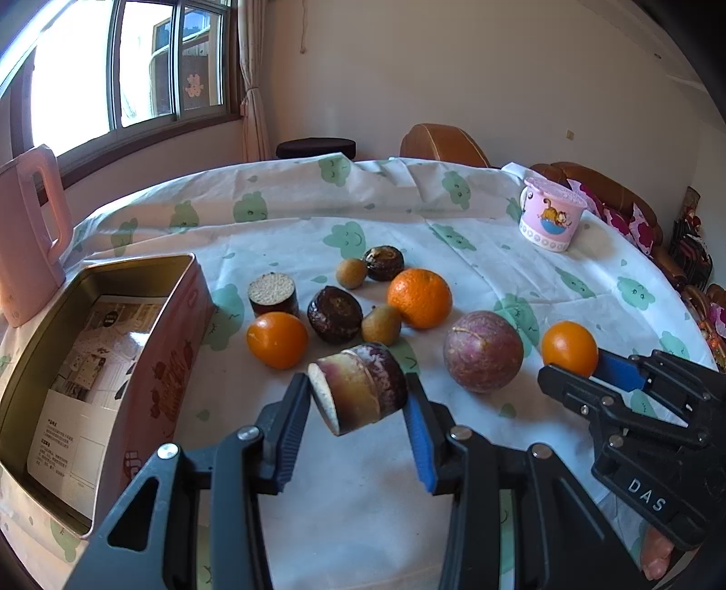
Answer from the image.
the point at x=194, y=186 depth (from camera): 299 mm
dist the point at x=194, y=186 to the point at x=431, y=90: 2322 mm
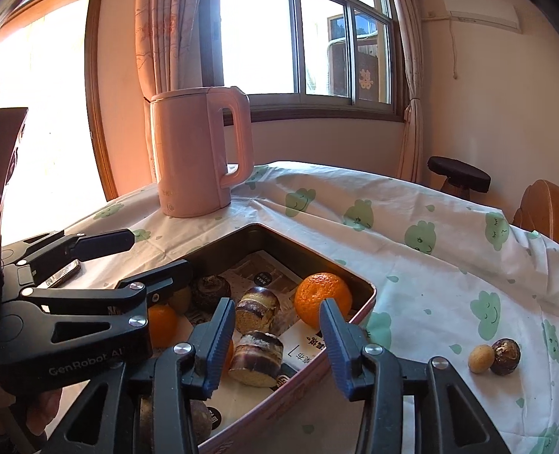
the point at x=105, y=263 depth (from camera): 263 mm
dist the point at x=421, y=216 to the point at x=445, y=170: 1722 mm
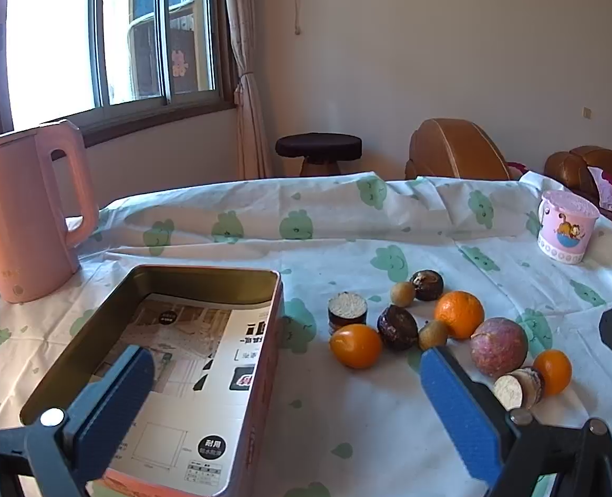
the point at x=236, y=261 depth (from camera): 377 mm
dist the point at x=161, y=258 to the point at x=412, y=208: 341 mm
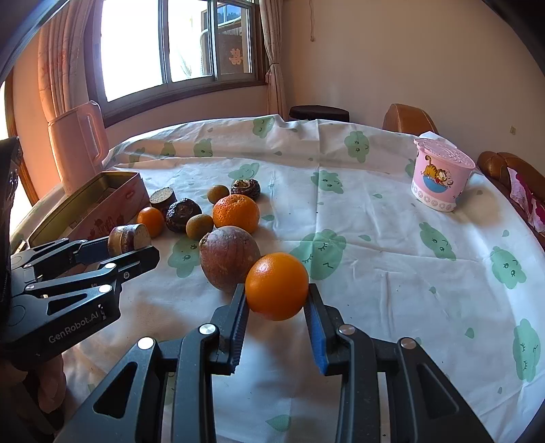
the point at x=169, y=336 depth (from camera): 127 mm
dist the point at x=380, y=100 to the point at x=185, y=93: 1907 mm
